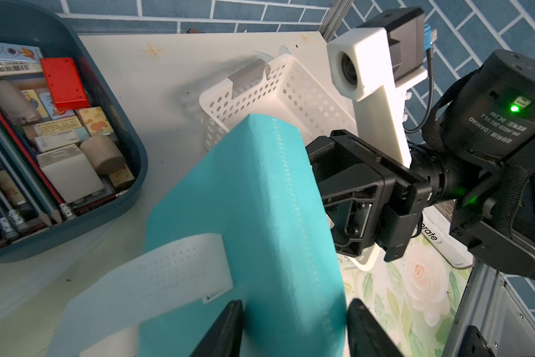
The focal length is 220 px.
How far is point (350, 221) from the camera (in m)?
0.152
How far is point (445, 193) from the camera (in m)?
0.181
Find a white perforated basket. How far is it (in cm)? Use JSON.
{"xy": [274, 88], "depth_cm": 43.0}
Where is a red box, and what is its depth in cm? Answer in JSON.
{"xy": [59, 71], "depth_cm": 25.5}
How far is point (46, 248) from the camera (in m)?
0.203
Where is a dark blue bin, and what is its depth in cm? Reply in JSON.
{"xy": [33, 24], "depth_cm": 25.0}
